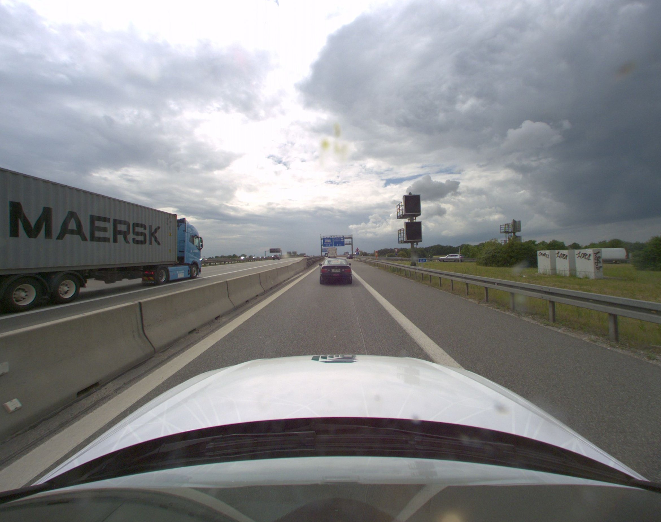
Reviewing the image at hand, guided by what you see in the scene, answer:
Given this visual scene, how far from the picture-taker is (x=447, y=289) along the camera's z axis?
11.7 m

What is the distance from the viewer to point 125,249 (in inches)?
474

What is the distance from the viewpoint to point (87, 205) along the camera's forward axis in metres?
10.0

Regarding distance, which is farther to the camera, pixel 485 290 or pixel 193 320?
pixel 485 290

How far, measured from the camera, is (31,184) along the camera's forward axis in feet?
26.5

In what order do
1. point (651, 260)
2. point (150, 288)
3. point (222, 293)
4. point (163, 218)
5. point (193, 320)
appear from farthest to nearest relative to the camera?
point (651, 260), point (163, 218), point (150, 288), point (222, 293), point (193, 320)

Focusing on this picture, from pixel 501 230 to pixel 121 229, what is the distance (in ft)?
152

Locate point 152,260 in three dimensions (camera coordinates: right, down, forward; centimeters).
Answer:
(-908, -3, 1402)

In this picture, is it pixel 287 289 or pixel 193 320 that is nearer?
pixel 193 320

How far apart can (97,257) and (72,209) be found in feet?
6.34

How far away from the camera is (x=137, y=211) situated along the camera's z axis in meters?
12.9

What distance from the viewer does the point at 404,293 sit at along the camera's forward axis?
10483 millimetres

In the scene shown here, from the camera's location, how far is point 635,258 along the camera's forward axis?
23.3 m

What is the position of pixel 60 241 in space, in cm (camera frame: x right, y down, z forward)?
(-889, -64, 900)

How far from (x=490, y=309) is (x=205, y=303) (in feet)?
23.7

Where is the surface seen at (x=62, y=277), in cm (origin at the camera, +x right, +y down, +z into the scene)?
(-924, 55, 947)

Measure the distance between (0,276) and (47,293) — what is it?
1258 mm

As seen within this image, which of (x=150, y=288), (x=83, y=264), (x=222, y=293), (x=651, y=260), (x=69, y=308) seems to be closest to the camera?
(x=222, y=293)

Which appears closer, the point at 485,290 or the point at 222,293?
the point at 222,293

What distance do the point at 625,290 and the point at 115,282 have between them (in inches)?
837

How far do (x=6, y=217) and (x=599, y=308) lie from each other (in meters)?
14.1

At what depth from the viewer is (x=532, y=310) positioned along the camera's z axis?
7500mm

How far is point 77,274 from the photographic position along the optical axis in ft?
32.8
